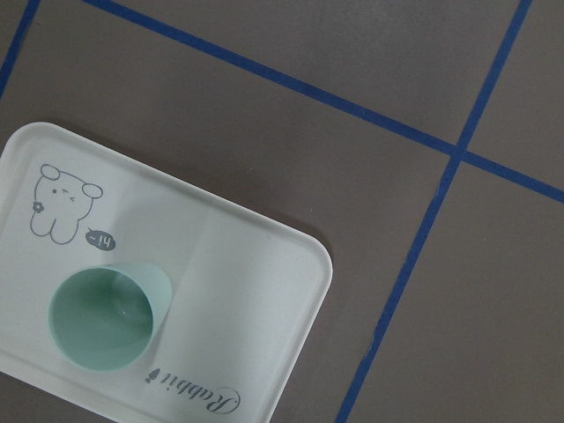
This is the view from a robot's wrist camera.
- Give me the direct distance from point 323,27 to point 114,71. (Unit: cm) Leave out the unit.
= 19.2
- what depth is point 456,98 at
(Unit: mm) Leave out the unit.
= 365
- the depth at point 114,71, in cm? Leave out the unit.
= 36.4
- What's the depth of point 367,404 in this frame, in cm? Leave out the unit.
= 37.7
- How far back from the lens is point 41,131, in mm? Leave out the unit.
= 360
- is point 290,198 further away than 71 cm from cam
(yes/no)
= No
